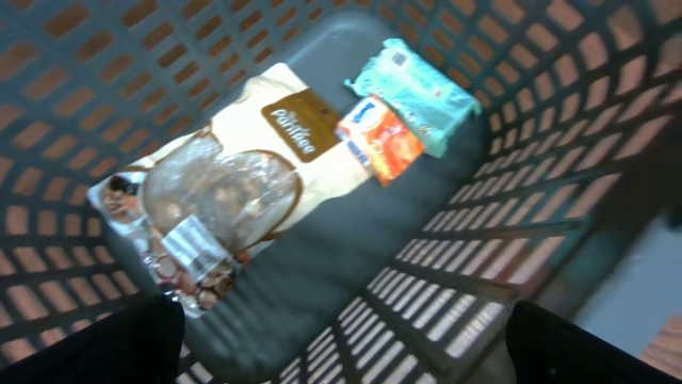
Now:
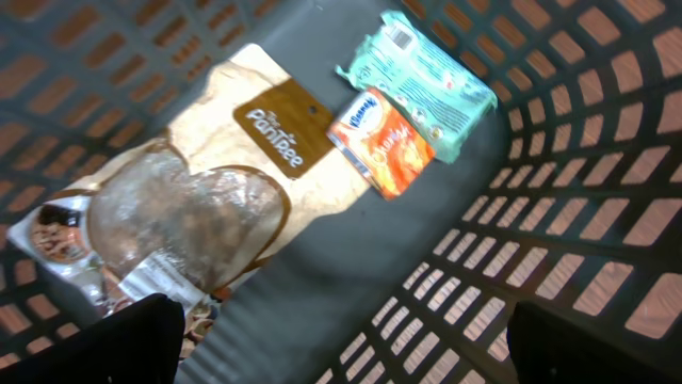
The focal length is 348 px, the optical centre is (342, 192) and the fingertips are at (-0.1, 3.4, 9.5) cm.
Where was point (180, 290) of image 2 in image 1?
[209, 247]
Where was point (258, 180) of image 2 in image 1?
[278, 162]
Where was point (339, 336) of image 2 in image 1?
[339, 300]
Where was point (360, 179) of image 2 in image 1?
[362, 169]
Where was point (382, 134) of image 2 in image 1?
[379, 129]
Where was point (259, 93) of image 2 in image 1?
[282, 97]
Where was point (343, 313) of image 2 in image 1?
[344, 280]
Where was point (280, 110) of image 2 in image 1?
[298, 110]
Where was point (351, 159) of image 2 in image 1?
[354, 151]
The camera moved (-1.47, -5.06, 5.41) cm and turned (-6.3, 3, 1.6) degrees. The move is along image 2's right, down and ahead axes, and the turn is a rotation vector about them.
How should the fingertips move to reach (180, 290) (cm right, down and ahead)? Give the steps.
Match in image 1: (209, 247)
Lens distortion: small
Corrected for the turn = (209, 247) rotated by (6.3, -3, -1.6) degrees = (190, 213)
Parallax in y = 213 - 290 = -77 px
Pixels from centre = 213 - 192 = 21 px
Depth = (focal length * move down - pixels from centre * move ahead) / parallax = (348 * (-5.06) - 21 * 5.41) / (-77) = (-1760.88 - 113.61) / (-77) = -1874.49 / (-77) = 24.3 cm
Right of the camera = (x - centre x) * depth / focal length = (180 - 342) * 24.3 / 348 = -11.3 cm
Down from the camera = (y - centre y) * depth / focal length = (290 - 192) * 24.3 / 348 = 6.8 cm
From the fingertips = (right, down, depth) - fingertips = (-11.3, 6.8, 24.3) - (-0.1, 3.4, 9.5) = (-11.2, 3.4, 14.8) cm
Between the fingers? no
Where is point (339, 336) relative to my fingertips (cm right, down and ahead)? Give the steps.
Match in image 1: (339, 300)
Lens distortion: small
Corrected for the turn = (339, 300) rotated by (6.3, -3, -1.6) degrees = (323, 260)
Parallax in y = 260 - 336 = -76 px
Pixels from centre = 260 - 192 = 68 px
Depth = (focal length * move down - pixels from centre * move ahead) / parallax = (348 * (-5.06) - 68 * 5.41) / (-76) = (-1760.88 - 367.88) / (-76) = -2128.76 / (-76) = 28.0 cm
Right of the camera = (x - centre x) * depth / focal length = (339 - 342) * 28.0 / 348 = -0.2 cm
Down from the camera = (y - centre y) * depth / focal length = (336 - 192) * 28.0 / 348 = 11.6 cm
From the fingertips = (right, down, depth) - fingertips = (-0.2, 11.6, 28.0) - (-0.1, 3.4, 9.5) = (-0.1, 8.2, 18.5) cm
Between the fingers? no
